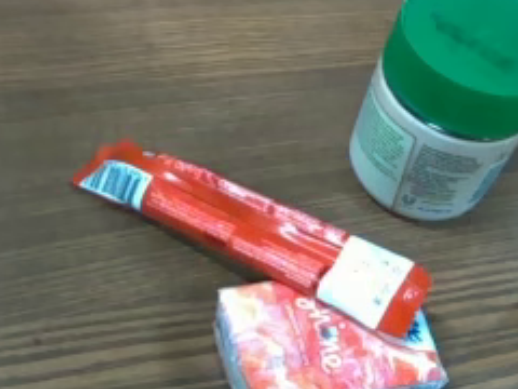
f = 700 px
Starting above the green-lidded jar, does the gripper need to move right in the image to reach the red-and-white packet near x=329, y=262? no
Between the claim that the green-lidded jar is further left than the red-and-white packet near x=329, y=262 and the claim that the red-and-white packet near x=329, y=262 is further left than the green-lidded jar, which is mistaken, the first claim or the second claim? the first claim
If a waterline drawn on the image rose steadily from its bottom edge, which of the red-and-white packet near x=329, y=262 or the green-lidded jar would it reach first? the red-and-white packet
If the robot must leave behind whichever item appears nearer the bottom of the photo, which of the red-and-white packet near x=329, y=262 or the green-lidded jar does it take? the green-lidded jar
